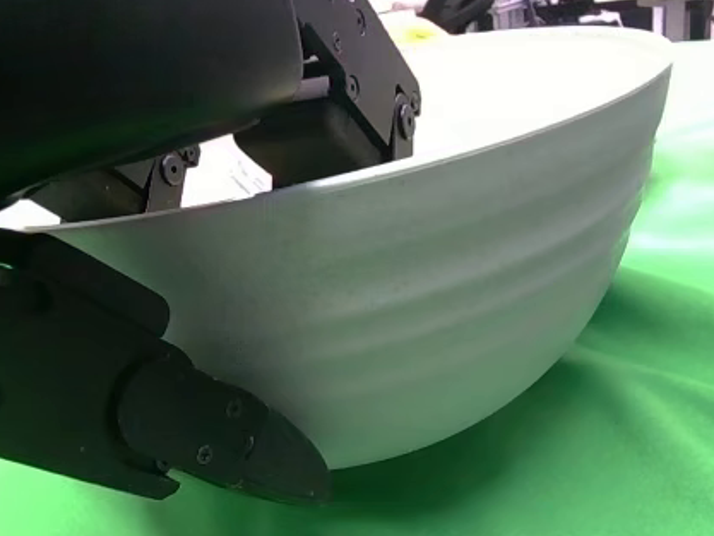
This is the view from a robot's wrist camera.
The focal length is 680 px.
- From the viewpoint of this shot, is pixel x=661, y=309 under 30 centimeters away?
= Yes.
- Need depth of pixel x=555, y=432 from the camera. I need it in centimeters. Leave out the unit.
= 19.3
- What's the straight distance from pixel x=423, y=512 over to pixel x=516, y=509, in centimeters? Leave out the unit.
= 2.3
